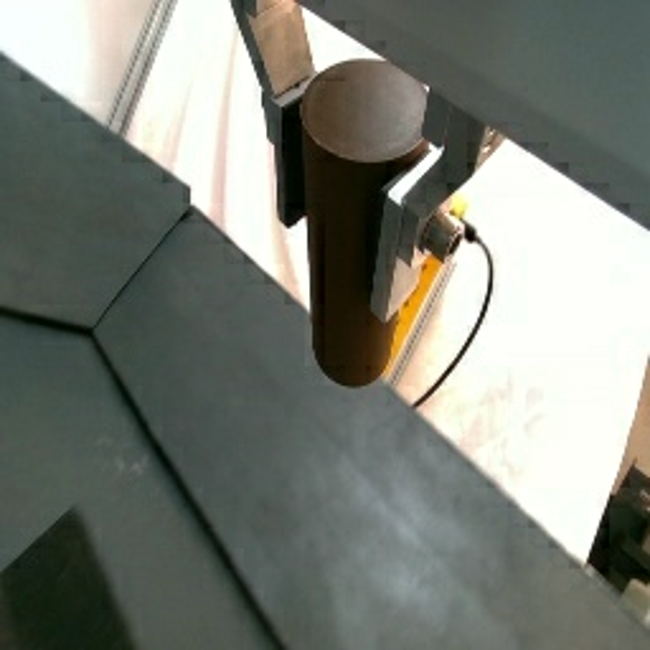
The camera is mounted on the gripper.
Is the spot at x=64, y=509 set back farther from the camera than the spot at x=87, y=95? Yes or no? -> no
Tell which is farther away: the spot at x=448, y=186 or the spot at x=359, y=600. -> the spot at x=359, y=600
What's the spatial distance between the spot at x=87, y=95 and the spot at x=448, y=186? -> approximately 99 centimeters
